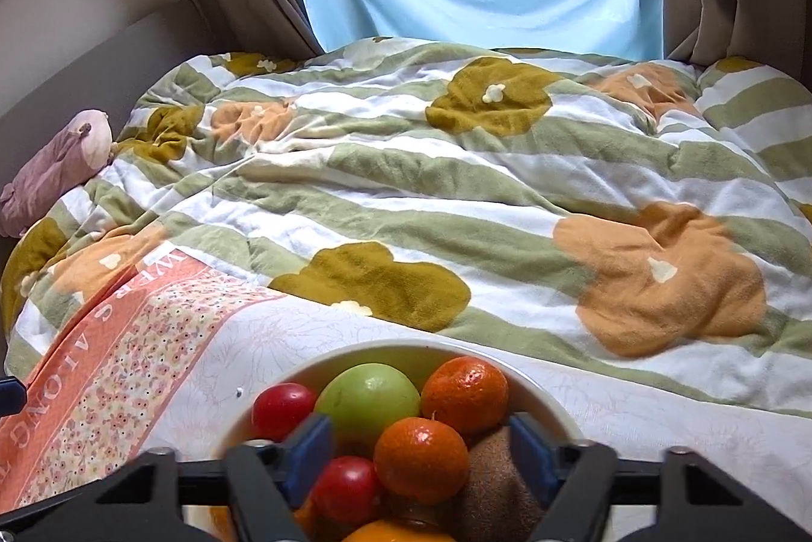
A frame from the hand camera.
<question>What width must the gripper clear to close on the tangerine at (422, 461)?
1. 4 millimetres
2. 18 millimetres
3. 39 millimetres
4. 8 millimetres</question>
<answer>3</answer>
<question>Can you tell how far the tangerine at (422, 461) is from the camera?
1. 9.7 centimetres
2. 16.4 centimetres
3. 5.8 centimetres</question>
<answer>2</answer>
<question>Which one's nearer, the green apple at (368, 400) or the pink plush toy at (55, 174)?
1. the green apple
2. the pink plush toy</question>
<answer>1</answer>
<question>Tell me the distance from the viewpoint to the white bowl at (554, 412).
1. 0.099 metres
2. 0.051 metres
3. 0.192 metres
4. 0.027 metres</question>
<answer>3</answer>
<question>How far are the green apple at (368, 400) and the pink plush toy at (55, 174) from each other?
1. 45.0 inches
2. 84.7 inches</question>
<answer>1</answer>
